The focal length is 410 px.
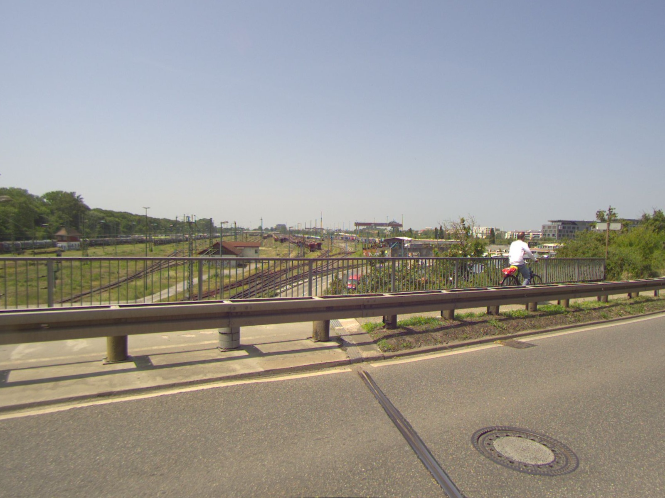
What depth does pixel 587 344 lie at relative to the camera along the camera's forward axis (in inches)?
259

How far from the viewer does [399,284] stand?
1255cm

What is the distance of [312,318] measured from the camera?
572 centimetres

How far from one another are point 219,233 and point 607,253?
35.6 metres

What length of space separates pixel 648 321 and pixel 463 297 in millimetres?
4985

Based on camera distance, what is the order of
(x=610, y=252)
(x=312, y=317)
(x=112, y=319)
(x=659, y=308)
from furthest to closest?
(x=610, y=252) → (x=659, y=308) → (x=312, y=317) → (x=112, y=319)

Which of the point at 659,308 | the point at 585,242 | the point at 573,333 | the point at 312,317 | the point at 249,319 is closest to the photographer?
the point at 249,319

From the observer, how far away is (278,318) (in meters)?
5.46

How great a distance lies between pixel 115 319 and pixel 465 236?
61.5 feet

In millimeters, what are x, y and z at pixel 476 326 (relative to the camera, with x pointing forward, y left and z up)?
(7140, -2544, -1320)

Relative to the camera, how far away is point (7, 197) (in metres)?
14.5

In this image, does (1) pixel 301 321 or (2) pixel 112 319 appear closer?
(2) pixel 112 319

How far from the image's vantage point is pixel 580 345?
658 cm

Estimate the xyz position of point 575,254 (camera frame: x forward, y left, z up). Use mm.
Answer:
(15417, -9260, -188)

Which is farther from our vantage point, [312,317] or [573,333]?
[573,333]

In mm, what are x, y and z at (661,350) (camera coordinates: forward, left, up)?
(6271, -5144, -1516)

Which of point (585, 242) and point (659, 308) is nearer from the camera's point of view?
point (659, 308)

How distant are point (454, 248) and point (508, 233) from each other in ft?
34.1

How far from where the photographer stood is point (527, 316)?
26.6 feet

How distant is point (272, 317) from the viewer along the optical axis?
17.7 ft

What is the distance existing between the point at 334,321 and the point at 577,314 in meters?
5.55

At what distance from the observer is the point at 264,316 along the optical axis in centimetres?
542

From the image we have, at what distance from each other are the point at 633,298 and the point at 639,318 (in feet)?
7.27
